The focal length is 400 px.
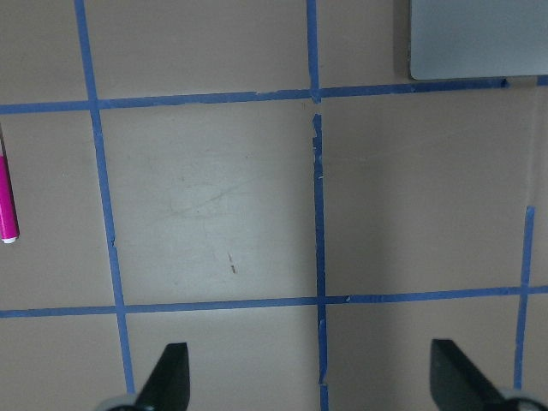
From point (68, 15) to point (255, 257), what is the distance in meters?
0.33

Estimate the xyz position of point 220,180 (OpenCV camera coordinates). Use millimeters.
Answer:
(-63, -30, 448)

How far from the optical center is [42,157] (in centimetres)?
44.2

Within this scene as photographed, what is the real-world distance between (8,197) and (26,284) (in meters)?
0.11

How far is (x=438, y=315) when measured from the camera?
1.578 ft

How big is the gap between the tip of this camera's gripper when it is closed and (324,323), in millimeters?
337

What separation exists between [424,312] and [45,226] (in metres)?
0.46

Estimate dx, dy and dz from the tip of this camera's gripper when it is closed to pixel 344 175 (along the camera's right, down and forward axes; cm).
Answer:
(6.5, -9.3, 28.7)

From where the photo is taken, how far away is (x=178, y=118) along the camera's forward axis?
434 mm

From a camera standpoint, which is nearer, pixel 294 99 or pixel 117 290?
pixel 294 99

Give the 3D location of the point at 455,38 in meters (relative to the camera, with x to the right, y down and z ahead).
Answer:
(0.185, -0.174, 0.410)

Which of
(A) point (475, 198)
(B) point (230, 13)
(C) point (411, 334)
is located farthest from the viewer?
(C) point (411, 334)

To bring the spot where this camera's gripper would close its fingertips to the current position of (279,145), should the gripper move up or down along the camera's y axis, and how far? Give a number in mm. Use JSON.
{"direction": "up", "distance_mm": 125}

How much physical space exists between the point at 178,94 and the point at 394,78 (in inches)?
9.15

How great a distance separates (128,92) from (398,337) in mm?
425

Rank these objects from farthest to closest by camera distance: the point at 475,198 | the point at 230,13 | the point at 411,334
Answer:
1. the point at 411,334
2. the point at 475,198
3. the point at 230,13

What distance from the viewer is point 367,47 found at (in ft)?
1.38

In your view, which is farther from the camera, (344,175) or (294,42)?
(344,175)

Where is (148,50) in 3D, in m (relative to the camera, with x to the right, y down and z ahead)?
(-0.135, -0.166, 0.420)

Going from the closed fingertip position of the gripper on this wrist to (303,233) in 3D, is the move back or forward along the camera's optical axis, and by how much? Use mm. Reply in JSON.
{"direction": "forward", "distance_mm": 300}

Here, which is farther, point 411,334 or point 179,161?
point 411,334

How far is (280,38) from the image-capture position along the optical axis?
1.370ft

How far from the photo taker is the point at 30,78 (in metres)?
0.42

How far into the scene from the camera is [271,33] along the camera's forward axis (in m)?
0.42

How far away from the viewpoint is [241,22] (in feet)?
1.36

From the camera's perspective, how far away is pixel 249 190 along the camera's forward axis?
1.479 ft

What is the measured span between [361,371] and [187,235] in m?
0.28
